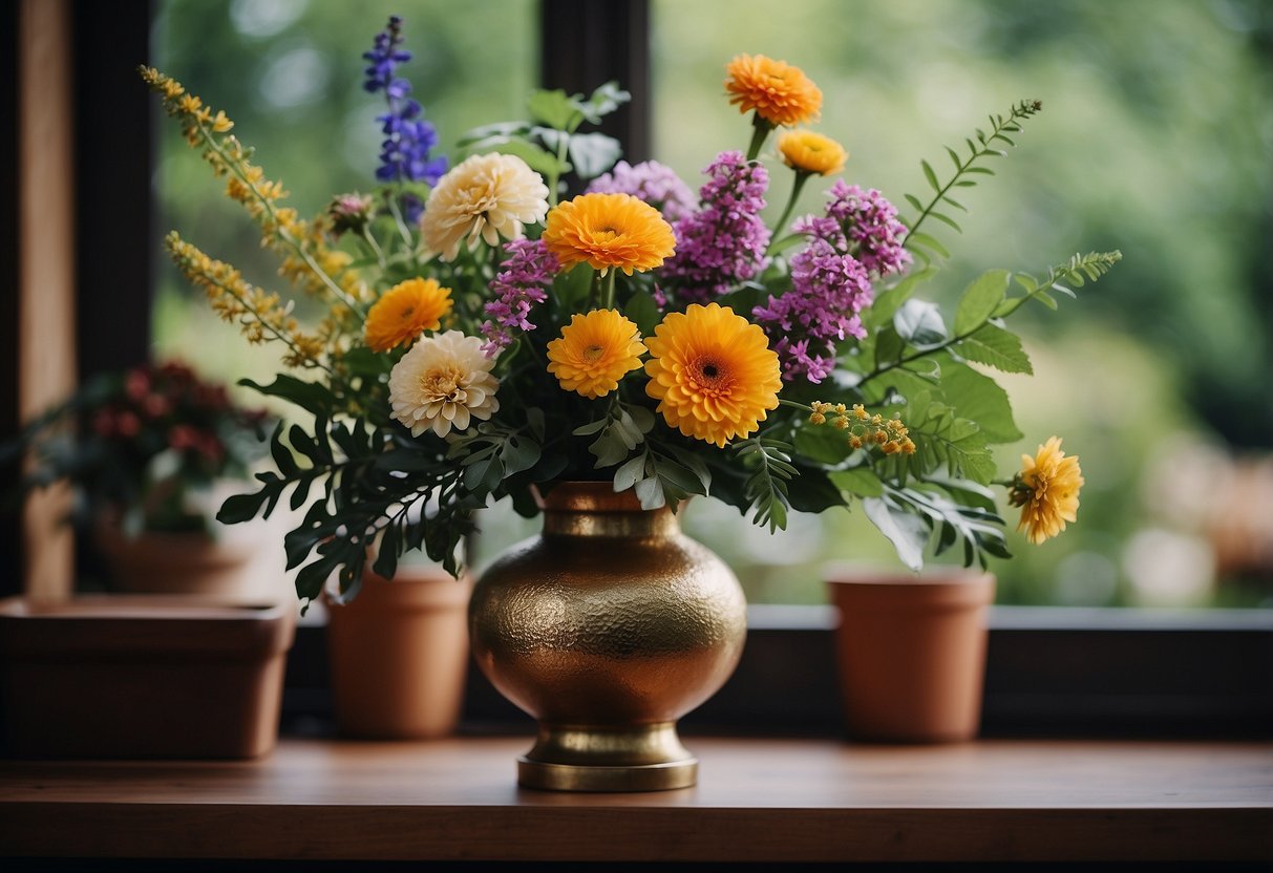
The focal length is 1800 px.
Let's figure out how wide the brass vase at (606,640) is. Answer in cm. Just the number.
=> 16.4
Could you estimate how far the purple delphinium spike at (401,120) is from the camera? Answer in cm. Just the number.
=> 116.2
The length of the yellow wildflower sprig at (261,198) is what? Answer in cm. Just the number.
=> 20.6
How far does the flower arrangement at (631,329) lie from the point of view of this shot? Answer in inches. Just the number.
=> 40.0
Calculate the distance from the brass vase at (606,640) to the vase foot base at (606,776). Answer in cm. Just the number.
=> 9.0
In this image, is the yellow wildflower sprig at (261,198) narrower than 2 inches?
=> Yes.
